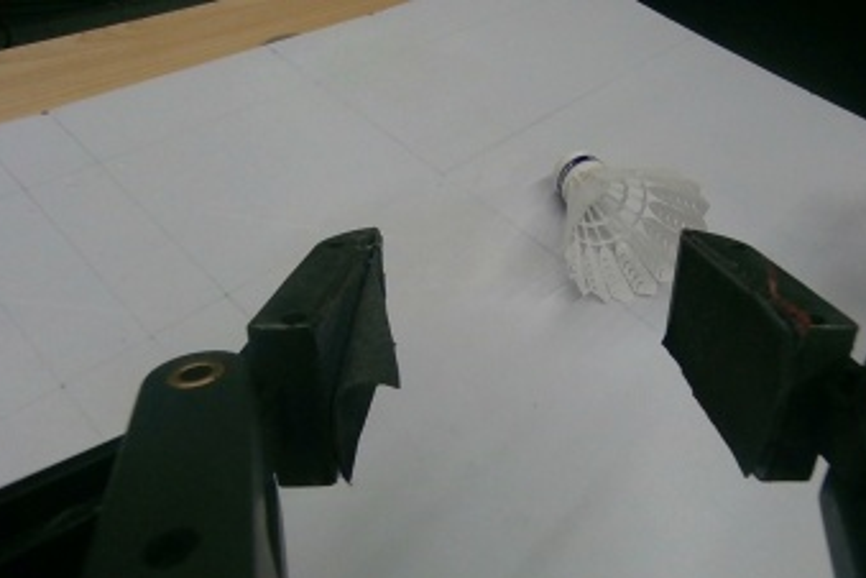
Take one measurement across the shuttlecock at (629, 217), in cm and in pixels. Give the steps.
Physical size ≈ 5.9 cm
Endpoints: (614, 301), (638, 168)
Size in pixels = sqrt((638 - 614)^2 + (301 - 168)^2) = 135 px
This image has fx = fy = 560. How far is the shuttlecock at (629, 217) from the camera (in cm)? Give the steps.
Distance from the camera = focal length * physical size / size in pixels = 560 * 5.9 / 135 = 24.5 cm
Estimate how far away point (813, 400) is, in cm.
8.0
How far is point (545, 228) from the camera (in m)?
0.270
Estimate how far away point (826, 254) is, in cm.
29.1
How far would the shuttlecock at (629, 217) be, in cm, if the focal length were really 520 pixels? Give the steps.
Distance from the camera = focal length * physical size / size in pixels = 520 * 5.9 / 135 = 22.7 cm
